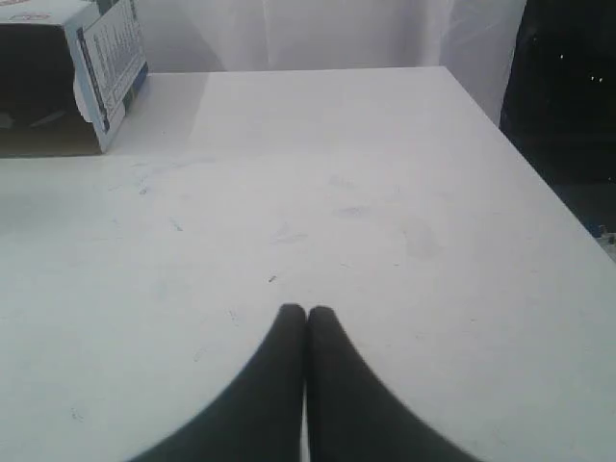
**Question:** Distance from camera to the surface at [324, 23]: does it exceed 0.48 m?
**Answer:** Yes

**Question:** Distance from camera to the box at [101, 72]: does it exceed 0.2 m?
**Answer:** Yes

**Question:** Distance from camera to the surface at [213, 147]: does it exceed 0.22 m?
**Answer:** Yes

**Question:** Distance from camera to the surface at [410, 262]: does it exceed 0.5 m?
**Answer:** No

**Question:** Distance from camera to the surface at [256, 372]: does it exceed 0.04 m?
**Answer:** Yes

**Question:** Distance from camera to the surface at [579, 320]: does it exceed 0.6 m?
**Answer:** No

